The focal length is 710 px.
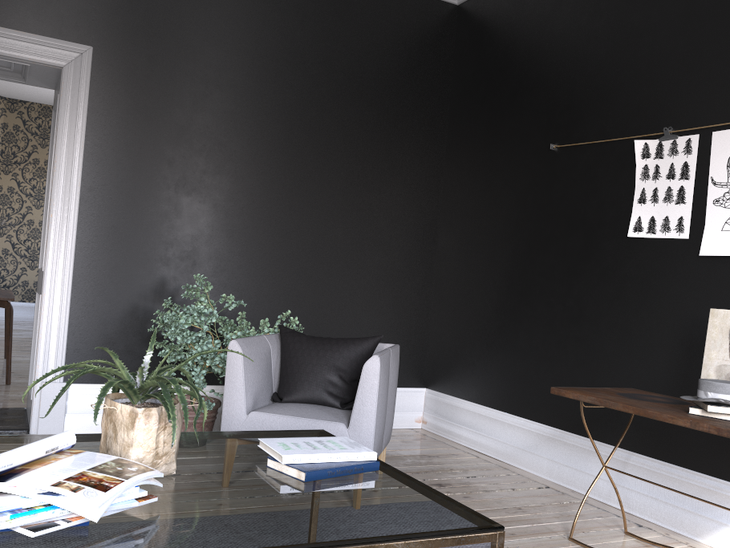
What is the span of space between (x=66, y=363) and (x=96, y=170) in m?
1.28

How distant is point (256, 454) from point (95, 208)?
301 centimetres

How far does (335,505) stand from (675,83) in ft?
10.6

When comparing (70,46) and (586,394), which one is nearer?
(586,394)

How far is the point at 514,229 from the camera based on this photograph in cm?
506

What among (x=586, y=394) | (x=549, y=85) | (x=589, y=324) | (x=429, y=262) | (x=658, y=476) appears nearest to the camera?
(x=586, y=394)

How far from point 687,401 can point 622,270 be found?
3.38ft

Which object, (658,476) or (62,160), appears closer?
(658,476)

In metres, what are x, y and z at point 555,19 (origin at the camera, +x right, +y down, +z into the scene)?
(1.30, -1.73, 4.86)

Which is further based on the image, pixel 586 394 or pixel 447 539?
pixel 586 394

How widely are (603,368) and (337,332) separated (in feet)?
6.82

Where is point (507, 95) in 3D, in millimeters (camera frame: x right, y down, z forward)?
(1049, -1318, 5260)

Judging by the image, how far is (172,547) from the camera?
4.66 feet

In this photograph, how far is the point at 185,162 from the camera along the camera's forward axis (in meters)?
4.94

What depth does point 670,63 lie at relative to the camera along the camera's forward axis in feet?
13.1

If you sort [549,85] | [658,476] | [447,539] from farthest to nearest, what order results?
[549,85]
[658,476]
[447,539]

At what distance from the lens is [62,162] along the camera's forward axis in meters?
4.58

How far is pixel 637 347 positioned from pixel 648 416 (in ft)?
3.81

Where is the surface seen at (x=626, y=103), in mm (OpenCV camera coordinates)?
(1552, -1012, 4237)

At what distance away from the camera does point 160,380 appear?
1.93 meters

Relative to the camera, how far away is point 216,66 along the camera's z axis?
16.5 ft

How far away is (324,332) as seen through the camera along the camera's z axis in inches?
215

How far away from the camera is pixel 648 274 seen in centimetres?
399
